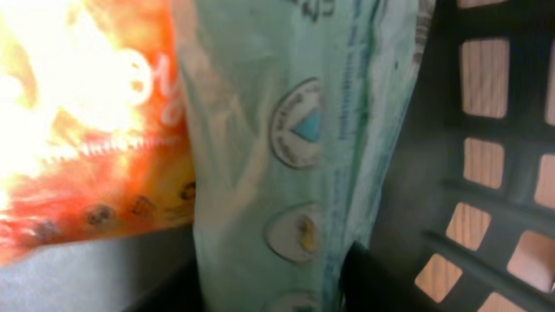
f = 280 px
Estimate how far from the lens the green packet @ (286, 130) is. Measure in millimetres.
55 mm
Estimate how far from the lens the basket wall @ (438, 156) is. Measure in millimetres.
112 mm
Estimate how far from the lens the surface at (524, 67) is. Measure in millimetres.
80 mm
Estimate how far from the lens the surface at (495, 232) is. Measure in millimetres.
103 mm
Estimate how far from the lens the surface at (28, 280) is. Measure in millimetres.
74 mm
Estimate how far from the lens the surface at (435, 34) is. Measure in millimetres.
93 mm
